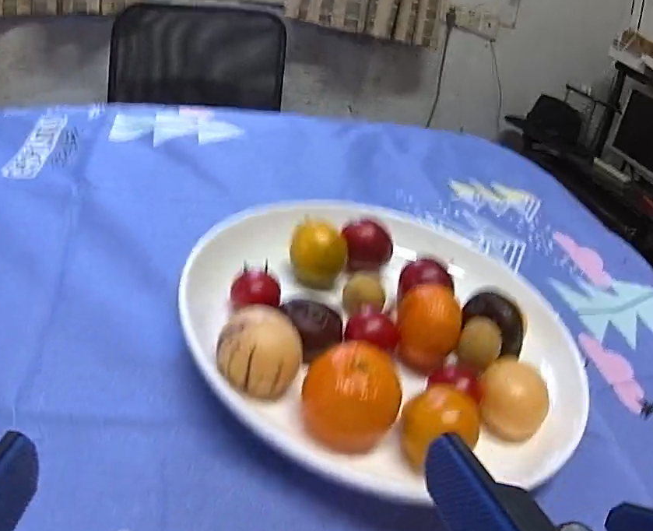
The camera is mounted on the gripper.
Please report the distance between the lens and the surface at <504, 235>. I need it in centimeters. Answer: Around 48.4 cm.
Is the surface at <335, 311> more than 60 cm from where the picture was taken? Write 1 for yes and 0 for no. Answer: 0
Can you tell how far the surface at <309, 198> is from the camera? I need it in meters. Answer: Roughly 0.454 m.
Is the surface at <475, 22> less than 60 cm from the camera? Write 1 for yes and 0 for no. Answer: 0
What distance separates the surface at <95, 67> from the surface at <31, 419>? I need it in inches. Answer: ~48.8 in
